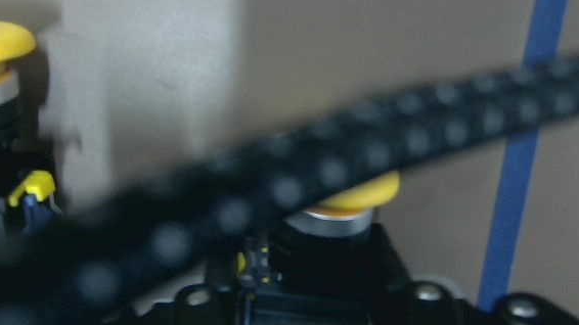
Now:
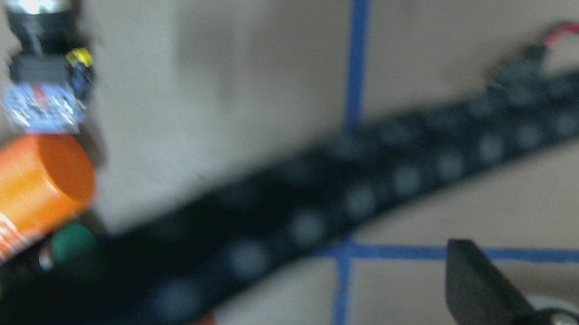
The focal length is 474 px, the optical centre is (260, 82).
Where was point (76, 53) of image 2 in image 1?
[27, 174]
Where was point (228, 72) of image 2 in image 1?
hidden
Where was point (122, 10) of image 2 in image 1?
[112, 94]
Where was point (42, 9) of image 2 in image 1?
out of view
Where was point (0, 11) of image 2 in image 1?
out of view
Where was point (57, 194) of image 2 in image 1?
out of view
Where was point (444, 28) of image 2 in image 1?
out of view
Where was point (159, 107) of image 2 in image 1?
hidden
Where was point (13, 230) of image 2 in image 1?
out of view
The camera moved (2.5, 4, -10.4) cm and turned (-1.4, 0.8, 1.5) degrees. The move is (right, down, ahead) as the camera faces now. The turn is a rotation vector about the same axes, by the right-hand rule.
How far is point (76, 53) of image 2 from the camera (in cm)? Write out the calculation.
Same point in image 1: (27, 174)
Lens distortion: small
With the camera's turn undone = (27, 174) rotated by (1.4, -0.8, -1.5) degrees = (22, 169)
Parallax in y = 169 − 53 = 116 px
Pixels from centre = 169 − 82 = 87 px
Depth = (focal length × move down − pixels from centre × move ahead) / parallax = (474 × 4 − 87 × (-10.4)) / 116 = (1896 − (-904.8)) / 116 = 2800.8 / 116 = 24.1 cm
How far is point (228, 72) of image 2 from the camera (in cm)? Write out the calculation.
Same point in image 1: hidden, so can't triangulate
Estimated depth ≈ 26.4 cm
